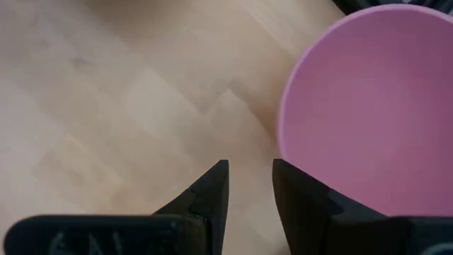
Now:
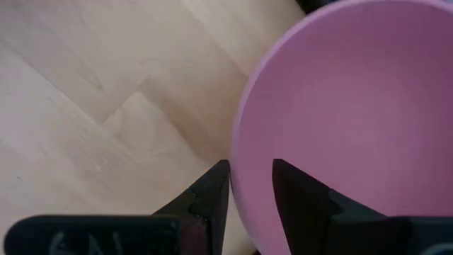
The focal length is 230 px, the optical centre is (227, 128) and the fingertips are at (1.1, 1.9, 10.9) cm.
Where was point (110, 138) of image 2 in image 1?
[212, 129]
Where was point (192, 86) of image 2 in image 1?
[266, 82]
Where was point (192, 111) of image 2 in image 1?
[268, 102]
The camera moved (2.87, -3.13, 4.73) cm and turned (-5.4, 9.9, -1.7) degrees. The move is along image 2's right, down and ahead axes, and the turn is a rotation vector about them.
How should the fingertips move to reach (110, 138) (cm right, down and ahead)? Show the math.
In image 1: (212, 129)
Lens distortion: small
Without the rotation = (212, 129) rotated by (5.4, -9.9, 1.7) degrees = (171, 106)
Parallax in x = 171 − 110 = 61 px
Pixels from centre = 171 − 227 = -56 px
Depth = (focal length × move right − pixels from centre × move ahead) / parallax = (230 × 2.87 − (-56) × 4.73) / 61 = (660.1 − (-264.88)) / 61 = 924.98 / 61 = 15.2 cm
Right of the camera = (x − centre x) × depth / focal length = (110 − 227) × 15.2 / 230 = -7.7 cm
Down from the camera = (y − centre y) × depth / focal length = (138 − 128) × 15.2 / 230 = 0.7 cm
From the fingertips = (right, down, depth) − fingertips = (-7.7, 0.7, 15.2) − (1.1, 1.9, 10.9) = (-8.8, -1.2, 4.3) cm
If I closed now, would that point be between the fingertips? no
